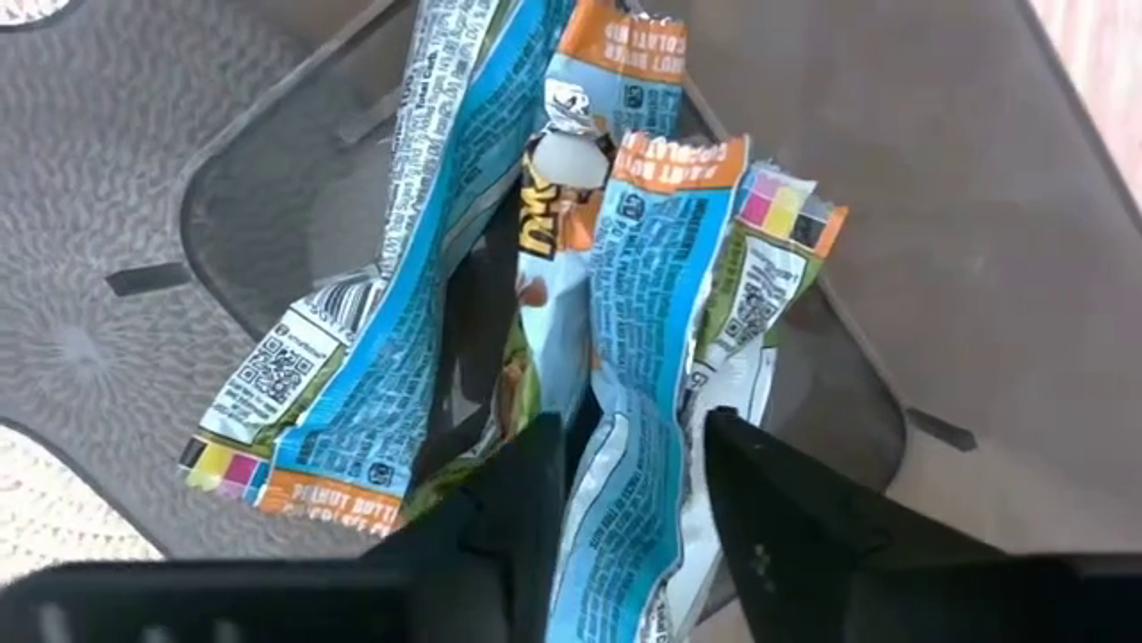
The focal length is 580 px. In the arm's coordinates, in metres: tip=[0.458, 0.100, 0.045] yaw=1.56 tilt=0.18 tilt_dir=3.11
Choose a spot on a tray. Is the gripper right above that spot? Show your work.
Tray: at (268, 197)
Where the gripper would land: (628, 428)
Error right in the image ~ -0.084 m
Error up in the image ~ 0.044 m
Image right, in the arm's axes = (cos(yaw), sin(yaw)) = (cos(1.56), sin(1.56)) = (0.011, 1.000)
Image up, in the arm's axes = (-sin(yaw), cos(yaw)) = (-1.000, 0.011)
Move = error right * image right + error up * image up = -0.084 * (0.011, 1.000) + 0.044 * (-1.000, 0.011) = (-0.045, -0.084) m
Goal = tip + move = (0.458, 0.100) + (-0.045, -0.084) = (0.413, 0.016) m
Length of the move = sqrt((-0.045)**2 + (-0.084)**2) = 0.095 m
Lined up (within 0.02 m)? 0.095 >= 0.02, so no
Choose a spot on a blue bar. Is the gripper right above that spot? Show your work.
Blue bar: at (628, 445)
Where the gripper would land: (628, 428)
Error right in the image ~ -0.001 m
Error up in the image ~ 0.001 m
Image right, in the arm's axes = (cos(yaw), sin(yaw)) = (cos(1.56), sin(1.56)) = (0.011, 1.000)
Image up, in the arm's axes = (-sin(yaw), cos(yaw)) = (-1.000, 0.011)
Move = error right * image right + error up * image up = -0.001 * (0.011, 1.000) + 0.001 * (-1.000, 0.011) = (-0.001, -0.001) m
Goal = tip + move = (0.458, 0.100) + (-0.001, -0.001) = (0.457, 0.099) m
Length of the move = sqrt((-0.001)**2 + (-0.001)**2) = 0.001 m
Lined up (within 0.02 m)? 0.001 < 0.02, so yes
